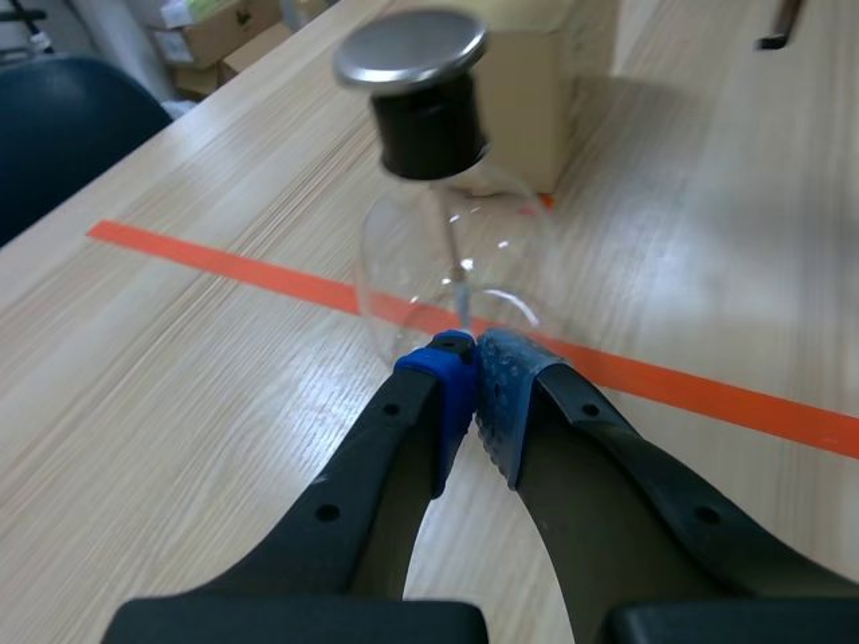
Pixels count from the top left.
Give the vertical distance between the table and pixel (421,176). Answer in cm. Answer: It's 11.4 cm up.
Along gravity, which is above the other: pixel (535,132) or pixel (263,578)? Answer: Pixel (263,578) is higher.
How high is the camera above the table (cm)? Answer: The camera is at 21.6 cm.
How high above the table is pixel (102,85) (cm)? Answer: It's 3.4 cm up.
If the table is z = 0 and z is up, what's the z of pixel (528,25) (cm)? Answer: It's 10.1 cm up.
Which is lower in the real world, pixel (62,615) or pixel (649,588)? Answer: Pixel (62,615) is lower.
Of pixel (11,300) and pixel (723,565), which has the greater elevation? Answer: Pixel (723,565) is higher.
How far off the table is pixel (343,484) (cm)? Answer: It's 14.9 cm up.
